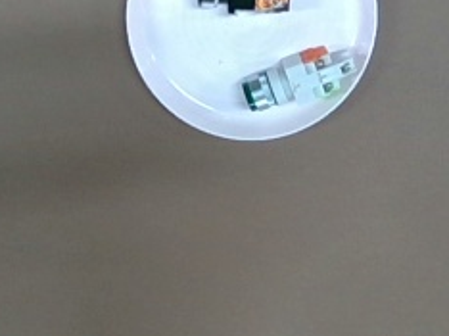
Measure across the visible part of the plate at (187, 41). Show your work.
Actual size ≈ 18.6 cm
Opposite edges: (127, 16), (377, 16)
Size in pixels = 377 − 127 = 250 px
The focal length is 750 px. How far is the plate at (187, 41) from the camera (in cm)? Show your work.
Depth = focal length × actual size / size in pixels = 750 × 18.6 / 250 = 55.8 cm
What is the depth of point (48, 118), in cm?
59.1
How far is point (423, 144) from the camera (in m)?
0.585
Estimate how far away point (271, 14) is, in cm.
56.2
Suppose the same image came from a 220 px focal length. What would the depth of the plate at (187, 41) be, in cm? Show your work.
Depth = focal length × actual size / size in pixels = 220 × 18.6 / 250 = 16.4 cm
